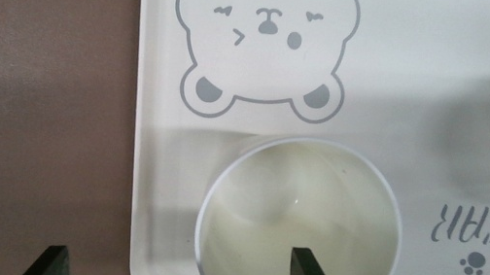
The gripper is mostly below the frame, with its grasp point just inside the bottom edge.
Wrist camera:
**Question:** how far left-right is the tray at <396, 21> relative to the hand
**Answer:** right 0.121m

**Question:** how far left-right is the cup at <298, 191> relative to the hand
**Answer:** right 0.066m

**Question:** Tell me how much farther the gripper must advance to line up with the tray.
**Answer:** 0.061m

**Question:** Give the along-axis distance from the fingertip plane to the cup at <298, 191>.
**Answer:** 0.059m

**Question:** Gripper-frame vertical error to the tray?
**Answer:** up 0.117m

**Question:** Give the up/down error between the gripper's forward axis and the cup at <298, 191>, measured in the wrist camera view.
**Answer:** up 0.018m

